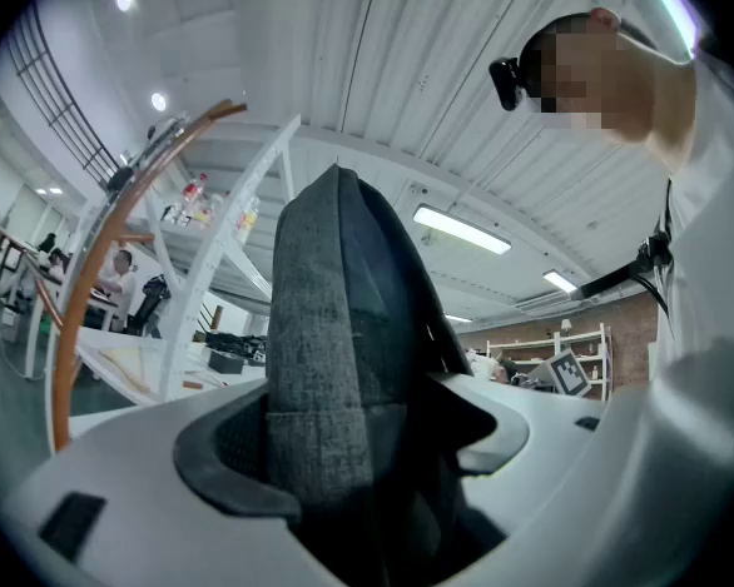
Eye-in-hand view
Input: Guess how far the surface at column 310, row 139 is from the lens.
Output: 118.6cm.
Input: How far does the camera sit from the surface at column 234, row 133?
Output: 46.9cm.
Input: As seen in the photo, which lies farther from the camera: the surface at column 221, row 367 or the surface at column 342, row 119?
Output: The surface at column 342, row 119.
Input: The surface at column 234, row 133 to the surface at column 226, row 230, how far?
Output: 46.7cm.
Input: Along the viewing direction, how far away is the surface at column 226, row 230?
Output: 37.5cm.
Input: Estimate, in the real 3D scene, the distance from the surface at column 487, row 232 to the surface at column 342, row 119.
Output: 163.7cm.
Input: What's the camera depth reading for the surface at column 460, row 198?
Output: 145.5cm.
